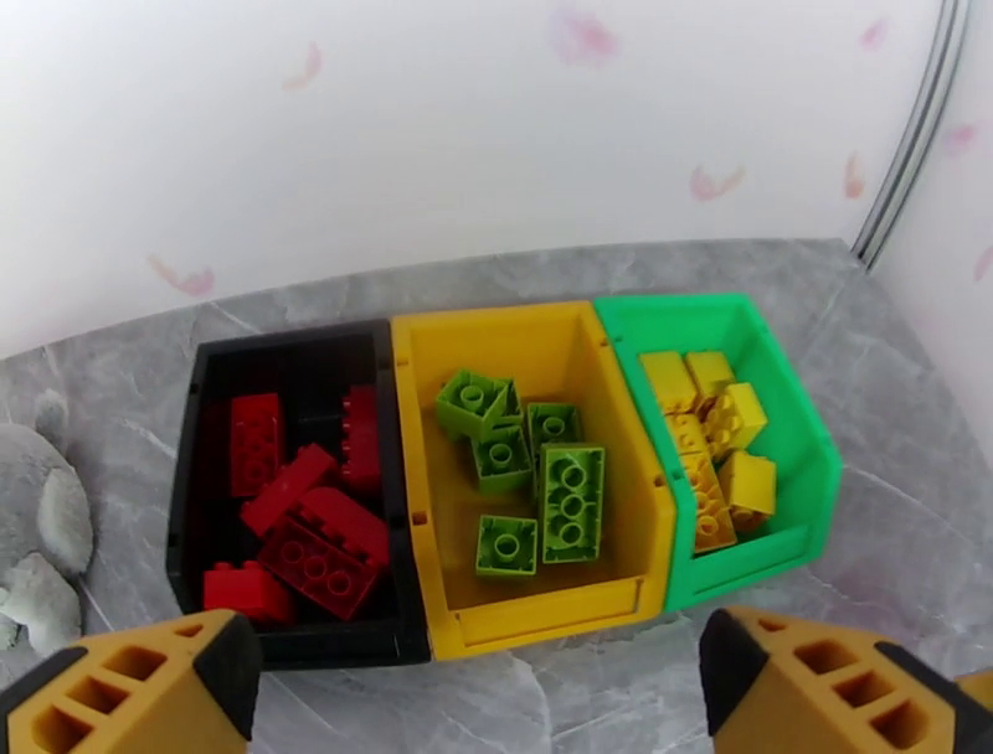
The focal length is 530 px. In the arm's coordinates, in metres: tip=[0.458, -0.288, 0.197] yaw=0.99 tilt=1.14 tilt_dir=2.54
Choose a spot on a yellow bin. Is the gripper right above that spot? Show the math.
Yellow bin: at (497, 325)
Where the gripper would land: (466, 699)
Offset right in the image ≈ 0.013 m
Offset up in the image ≈ 0.197 m
Image right, in the arm's axes = (cos(yaw), sin(yaw)) = (cos(0.99), sin(0.99)) = (0.549, 0.836)
Image up, in the arm's axes = (-sin(yaw), cos(yaw)) = (-0.836, 0.549)
Move = offset right × image right + offset up × image up = 0.013 × (0.549, 0.836) + 0.197 × (-0.836, 0.549) = (-0.158, 0.119) m
New position = tip + move = (0.458, -0.288) + (-0.158, 0.119) = (0.300, -0.169) m
Length of the move = √((-0.158)² + 0.119²) = 0.198 m
Lined up (within 0.02 m)? 0.198 ≥ 0.02, so no
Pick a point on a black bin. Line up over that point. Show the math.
Black bin: at (211, 411)
Where the gripper would land: (466, 699)
Offset right in the image ≈ -0.150 m
Offset up in the image ≈ 0.139 m
Image right, in the arm's axes = (cos(yaw), sin(yaw)) = (cos(0.99), sin(0.99)) = (0.549, 0.836)
Image up, in the arm's axes = (-sin(yaw), cos(yaw)) = (-0.836, 0.549)
Move = offset right × image right + offset up × image up = -0.150 × (0.549, 0.836) + 0.139 × (-0.836, 0.549) = (-0.199, -0.049) m
New position = tip + move = (0.458, -0.288) + (-0.199, -0.049) = (0.259, -0.337) m
Length of the move = √((-0.199)² + (-0.049)²) = 0.205 m
Lined up before moving (within 0.02 m)? 0.205 ≥ 0.02, so no
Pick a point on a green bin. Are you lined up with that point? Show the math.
Green bin: at (695, 324)
Where the gripper would land: (466, 699)
Offset right in the image ≈ 0.150 m
Offset up in the image ≈ 0.218 m
Image right, in the arm's axes = (cos(yaw), sin(yaw)) = (cos(0.99), sin(0.99)) = (0.549, 0.836)
Image up, in the arm's axes = (-sin(yaw), cos(yaw)) = (-0.836, 0.549)
Move = offset right × image right + offset up × image up = 0.150 × (0.549, 0.836) + 0.218 × (-0.836, 0.549) = (-0.100, 0.245) m
New position = tip + move = (0.458, -0.288) + (-0.100, 0.245) = (0.358, -0.043) m
Length of the move = √((-0.100)² + 0.245²) = 0.265 m
Lined up (within 0.02 m)? 0.265 ≥ 0.02, so no
